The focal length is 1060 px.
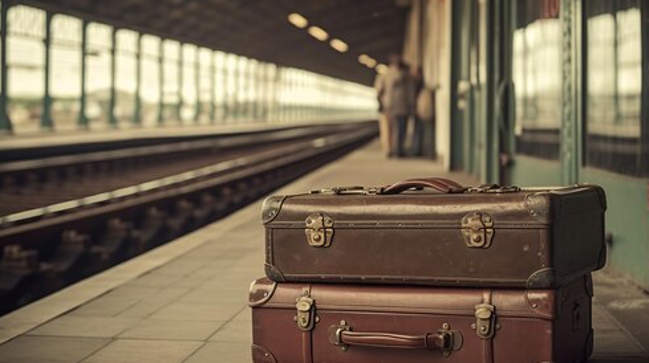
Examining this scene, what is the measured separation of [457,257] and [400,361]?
1.28 ft

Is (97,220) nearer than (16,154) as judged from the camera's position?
Yes

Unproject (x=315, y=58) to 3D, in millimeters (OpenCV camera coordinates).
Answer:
(-575, -7601, 65685)

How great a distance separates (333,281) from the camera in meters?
3.59

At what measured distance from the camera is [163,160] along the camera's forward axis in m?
22.2

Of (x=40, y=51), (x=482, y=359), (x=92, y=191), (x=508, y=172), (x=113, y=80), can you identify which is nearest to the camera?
(x=482, y=359)

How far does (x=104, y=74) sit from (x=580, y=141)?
90.2 ft

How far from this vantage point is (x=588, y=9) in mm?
6389

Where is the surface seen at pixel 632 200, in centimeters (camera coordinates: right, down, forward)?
(153, 10, 527)

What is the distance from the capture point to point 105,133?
30.1 meters

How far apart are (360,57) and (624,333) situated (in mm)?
62496

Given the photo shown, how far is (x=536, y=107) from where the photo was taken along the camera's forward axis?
829 cm

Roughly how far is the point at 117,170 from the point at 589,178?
13.6 metres

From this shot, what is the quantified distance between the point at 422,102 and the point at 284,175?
10.3ft

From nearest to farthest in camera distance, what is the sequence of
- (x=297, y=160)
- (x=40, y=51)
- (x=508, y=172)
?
(x=508, y=172)
(x=297, y=160)
(x=40, y=51)

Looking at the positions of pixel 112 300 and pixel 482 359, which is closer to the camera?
pixel 482 359

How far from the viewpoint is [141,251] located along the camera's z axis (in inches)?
395

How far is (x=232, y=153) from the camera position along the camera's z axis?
2787 centimetres

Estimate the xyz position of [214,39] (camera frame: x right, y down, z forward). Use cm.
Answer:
(-450, -583, 4335)

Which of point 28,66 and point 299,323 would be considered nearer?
point 299,323

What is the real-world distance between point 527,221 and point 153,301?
247 cm

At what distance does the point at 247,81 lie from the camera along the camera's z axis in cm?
5607

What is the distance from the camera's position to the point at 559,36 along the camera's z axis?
7217 millimetres
